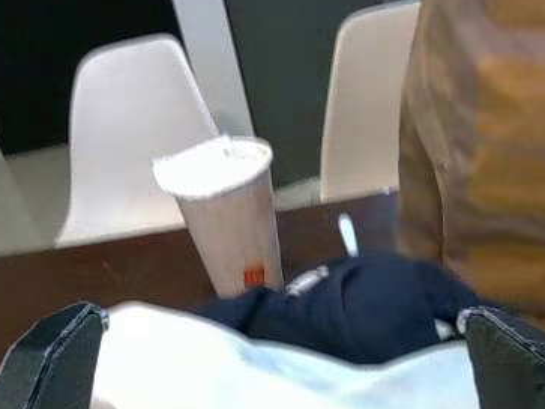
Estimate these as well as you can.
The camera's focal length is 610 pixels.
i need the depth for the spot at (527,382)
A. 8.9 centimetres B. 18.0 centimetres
A
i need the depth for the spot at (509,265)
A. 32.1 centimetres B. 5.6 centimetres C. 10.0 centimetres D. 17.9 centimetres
A
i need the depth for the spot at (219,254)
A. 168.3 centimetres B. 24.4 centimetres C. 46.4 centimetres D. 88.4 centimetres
C
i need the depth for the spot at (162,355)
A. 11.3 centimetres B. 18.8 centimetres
B
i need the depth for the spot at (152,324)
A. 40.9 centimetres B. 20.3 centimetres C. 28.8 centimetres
B
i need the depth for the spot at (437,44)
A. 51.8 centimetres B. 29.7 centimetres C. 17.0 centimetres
B
